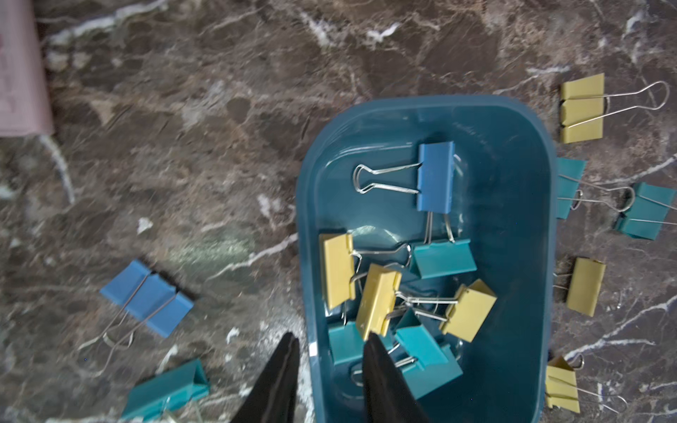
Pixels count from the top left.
the dark teal storage box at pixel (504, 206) left/right from fingers (cm) = right 12.8
Up/down (gripper camera) from the gripper axis to the yellow binder clip at pixel (584, 96) = up
the yellow binder clip at pixel (584, 96) distance along gripper axis (cm) = 16.3
the teal clip at pixel (182, 385) depth from viewpoint (cm) = 17.2
side offset from the gripper to the yellow binder clip at pixel (584, 96) (cm) = right 22.0
the teal clip at pixel (182, 385) left/right from fingers (cm) = left 10.8
